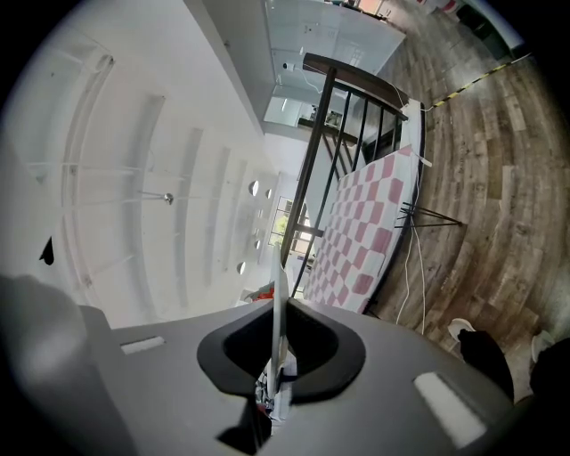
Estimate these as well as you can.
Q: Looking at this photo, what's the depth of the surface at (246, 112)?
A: ~1.94 m
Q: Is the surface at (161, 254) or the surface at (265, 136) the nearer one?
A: the surface at (161, 254)
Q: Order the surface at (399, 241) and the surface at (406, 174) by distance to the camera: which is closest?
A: the surface at (406, 174)
